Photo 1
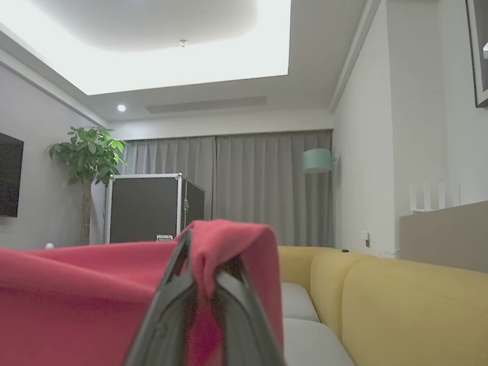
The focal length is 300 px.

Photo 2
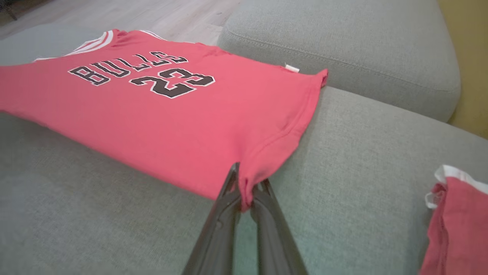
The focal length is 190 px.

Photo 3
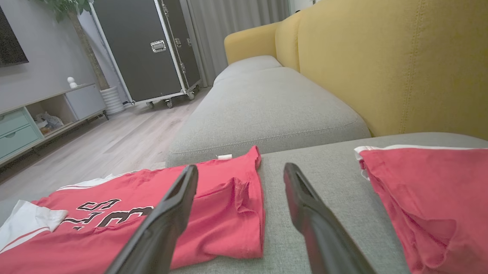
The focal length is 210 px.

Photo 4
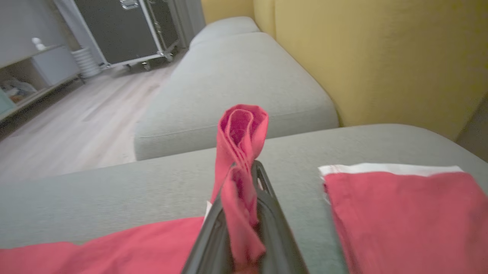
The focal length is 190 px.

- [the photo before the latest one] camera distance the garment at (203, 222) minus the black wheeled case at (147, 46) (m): -2.15
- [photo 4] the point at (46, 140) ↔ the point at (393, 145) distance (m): 1.97
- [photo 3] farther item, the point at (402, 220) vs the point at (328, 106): point at (328, 106)
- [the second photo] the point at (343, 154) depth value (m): 0.21
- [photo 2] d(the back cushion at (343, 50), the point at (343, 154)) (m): 0.29
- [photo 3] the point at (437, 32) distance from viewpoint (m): 0.40
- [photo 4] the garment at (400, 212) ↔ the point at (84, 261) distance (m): 0.29
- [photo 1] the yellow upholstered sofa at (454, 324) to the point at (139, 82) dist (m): 3.45
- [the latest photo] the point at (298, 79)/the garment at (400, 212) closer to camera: garment at (400, 212)
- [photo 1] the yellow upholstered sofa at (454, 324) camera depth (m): 0.57
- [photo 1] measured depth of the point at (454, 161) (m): 1.71
